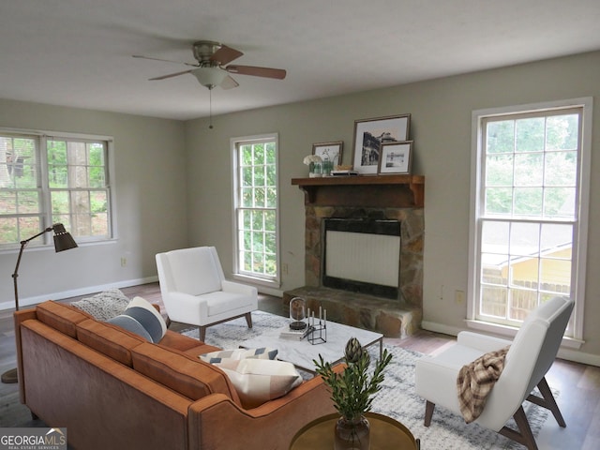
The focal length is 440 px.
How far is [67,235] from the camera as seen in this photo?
3.18m

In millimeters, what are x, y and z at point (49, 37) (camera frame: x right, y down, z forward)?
(-1661, -1245, 2885)

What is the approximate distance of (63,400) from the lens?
2.19 meters

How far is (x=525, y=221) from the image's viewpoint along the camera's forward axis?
3.78 meters

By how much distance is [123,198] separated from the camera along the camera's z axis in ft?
19.9

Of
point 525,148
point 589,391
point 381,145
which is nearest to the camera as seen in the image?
point 589,391

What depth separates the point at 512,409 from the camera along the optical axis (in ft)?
7.04

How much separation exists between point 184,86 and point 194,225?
2.86 m

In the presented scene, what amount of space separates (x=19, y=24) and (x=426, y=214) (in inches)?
140

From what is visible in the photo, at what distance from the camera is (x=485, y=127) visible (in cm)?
394

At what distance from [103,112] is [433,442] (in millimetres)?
5431

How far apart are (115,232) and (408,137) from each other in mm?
4113

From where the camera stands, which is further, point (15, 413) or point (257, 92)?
point (257, 92)

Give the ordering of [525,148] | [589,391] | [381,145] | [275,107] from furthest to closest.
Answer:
[275,107] → [381,145] → [525,148] → [589,391]

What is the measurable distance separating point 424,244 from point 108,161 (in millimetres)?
4274

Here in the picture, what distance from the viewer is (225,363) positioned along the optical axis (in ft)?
6.03

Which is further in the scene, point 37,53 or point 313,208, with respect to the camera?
point 313,208

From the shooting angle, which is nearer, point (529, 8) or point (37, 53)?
point (529, 8)

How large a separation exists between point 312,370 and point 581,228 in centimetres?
245

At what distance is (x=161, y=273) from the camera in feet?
13.3

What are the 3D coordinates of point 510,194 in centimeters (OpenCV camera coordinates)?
(187, -27, 387)

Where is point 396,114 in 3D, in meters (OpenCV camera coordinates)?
(0.97, -1.11, 4.41)

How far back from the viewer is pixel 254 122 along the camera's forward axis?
18.8ft
